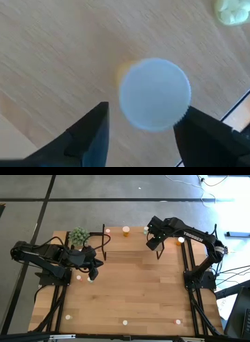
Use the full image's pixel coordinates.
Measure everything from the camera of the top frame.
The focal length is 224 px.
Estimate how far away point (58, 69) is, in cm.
13.1
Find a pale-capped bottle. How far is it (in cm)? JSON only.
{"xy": [154, 93], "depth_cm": 7.6}
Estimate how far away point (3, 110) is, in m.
0.276
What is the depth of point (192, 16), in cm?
13.3
